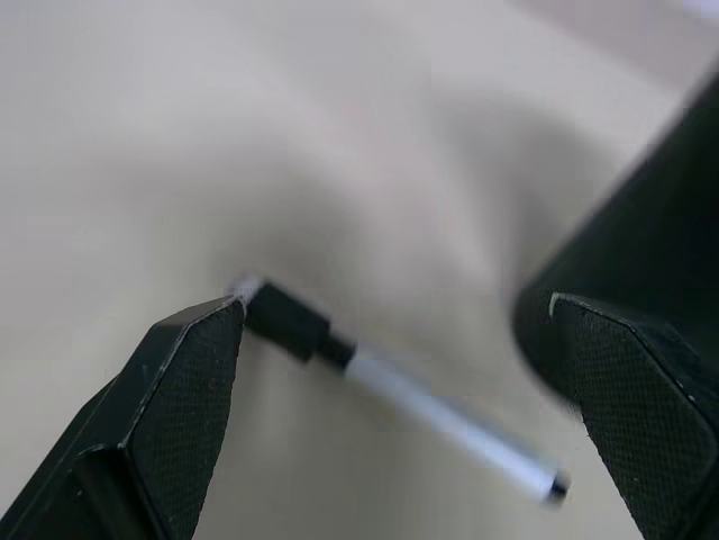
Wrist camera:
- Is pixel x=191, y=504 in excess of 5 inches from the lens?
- No
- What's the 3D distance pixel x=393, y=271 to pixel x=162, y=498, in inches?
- approx 4.3 inches
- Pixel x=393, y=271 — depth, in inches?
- It's 6.3 inches away.
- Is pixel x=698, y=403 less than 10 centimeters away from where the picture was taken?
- Yes
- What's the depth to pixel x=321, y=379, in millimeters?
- Around 129 millimeters.
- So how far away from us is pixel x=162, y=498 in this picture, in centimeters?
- 6.2 centimeters, roughly.
